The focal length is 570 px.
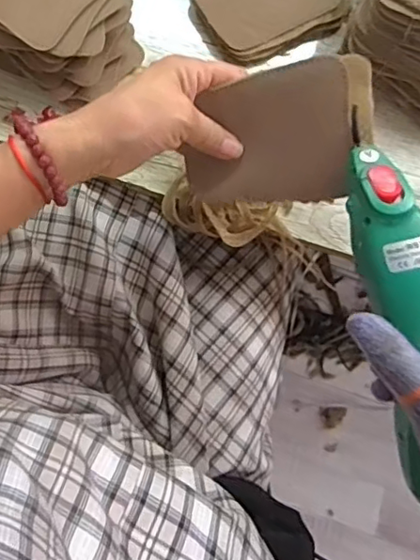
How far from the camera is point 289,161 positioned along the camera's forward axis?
15.03 inches

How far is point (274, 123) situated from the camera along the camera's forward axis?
373 millimetres

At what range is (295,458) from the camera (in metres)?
1.05

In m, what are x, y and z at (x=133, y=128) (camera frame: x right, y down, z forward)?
(-0.046, -0.092, 0.330)

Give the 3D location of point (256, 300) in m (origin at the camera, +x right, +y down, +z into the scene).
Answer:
(0.039, 0.015, 0.544)

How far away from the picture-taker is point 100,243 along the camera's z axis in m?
0.48

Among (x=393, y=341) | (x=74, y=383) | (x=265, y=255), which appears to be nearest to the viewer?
(x=393, y=341)

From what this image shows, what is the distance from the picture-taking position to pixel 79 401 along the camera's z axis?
44.5cm

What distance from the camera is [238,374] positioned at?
0.53 metres

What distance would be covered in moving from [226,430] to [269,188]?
22.5cm

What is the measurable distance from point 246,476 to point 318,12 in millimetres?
412

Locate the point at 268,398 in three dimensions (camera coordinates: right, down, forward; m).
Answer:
(0.049, 0.105, 0.557)

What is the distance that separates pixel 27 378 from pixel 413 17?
414 mm

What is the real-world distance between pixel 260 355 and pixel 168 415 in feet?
0.35

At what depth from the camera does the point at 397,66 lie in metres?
0.48

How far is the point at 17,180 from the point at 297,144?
18.1 cm

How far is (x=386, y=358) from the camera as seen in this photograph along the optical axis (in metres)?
0.33

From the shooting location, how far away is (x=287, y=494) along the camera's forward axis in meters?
1.04

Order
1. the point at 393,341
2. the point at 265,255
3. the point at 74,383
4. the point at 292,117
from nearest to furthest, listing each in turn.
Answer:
the point at 393,341
the point at 292,117
the point at 74,383
the point at 265,255

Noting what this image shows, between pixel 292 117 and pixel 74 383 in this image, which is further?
pixel 74 383

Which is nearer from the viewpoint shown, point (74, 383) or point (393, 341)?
point (393, 341)

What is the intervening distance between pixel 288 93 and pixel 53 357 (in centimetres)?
28.0
